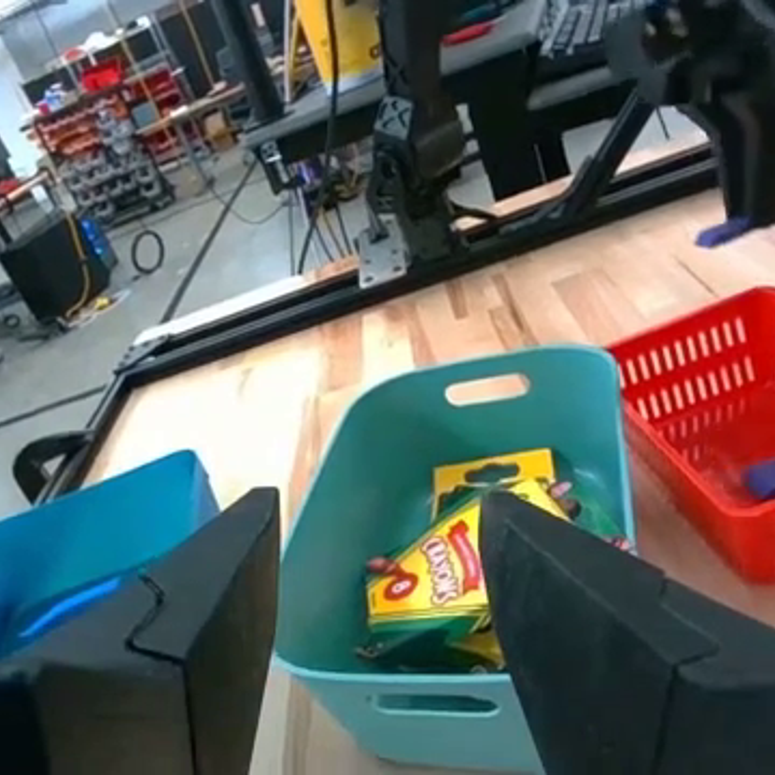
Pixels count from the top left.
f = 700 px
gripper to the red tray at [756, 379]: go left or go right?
Right, that's it.

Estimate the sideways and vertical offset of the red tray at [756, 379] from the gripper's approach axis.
It's 23.3 centimetres right and 6.9 centimetres down.

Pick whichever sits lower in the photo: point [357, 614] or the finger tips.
Point [357, 614] is lower in the photo.

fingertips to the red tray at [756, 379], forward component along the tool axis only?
26.7 centimetres forward.

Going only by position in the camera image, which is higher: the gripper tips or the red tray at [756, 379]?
In the camera image, the red tray at [756, 379] appears higher than the gripper tips.

